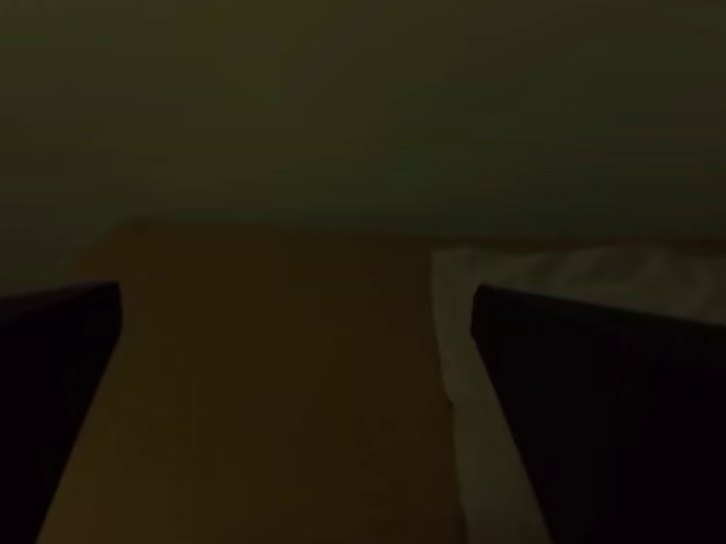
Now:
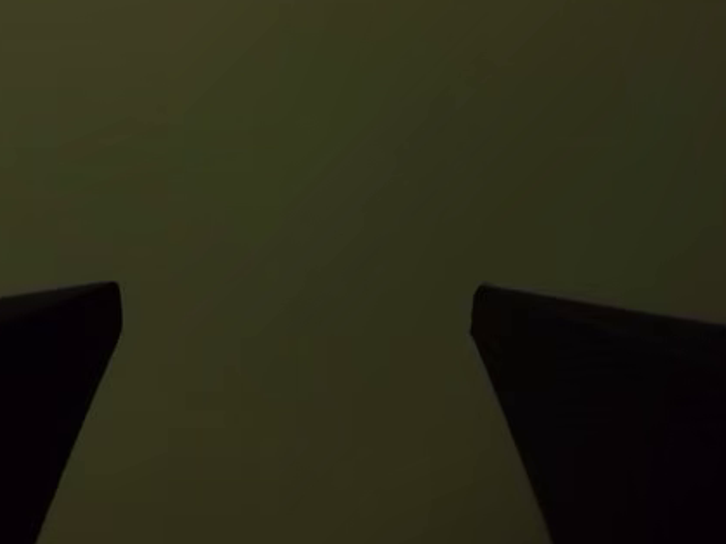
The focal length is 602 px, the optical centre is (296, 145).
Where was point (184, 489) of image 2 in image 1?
[212, 30]
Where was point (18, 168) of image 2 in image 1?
out of view
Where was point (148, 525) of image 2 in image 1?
[175, 79]
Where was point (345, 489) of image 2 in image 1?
[366, 20]
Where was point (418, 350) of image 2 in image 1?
out of view
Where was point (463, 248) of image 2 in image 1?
out of view
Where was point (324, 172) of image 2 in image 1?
out of view
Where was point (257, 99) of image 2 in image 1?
out of view
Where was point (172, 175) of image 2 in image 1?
out of view
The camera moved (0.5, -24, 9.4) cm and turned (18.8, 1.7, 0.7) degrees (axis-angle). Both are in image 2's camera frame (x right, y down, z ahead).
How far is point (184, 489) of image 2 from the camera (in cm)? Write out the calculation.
Same point in image 1: (212, 30)
Lens distortion: too large to triangulate
Depth: about 48.4 cm
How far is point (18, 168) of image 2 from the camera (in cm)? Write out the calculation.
Same point in image 1: out of view, so can't triangulate
Depth: about 53.4 cm
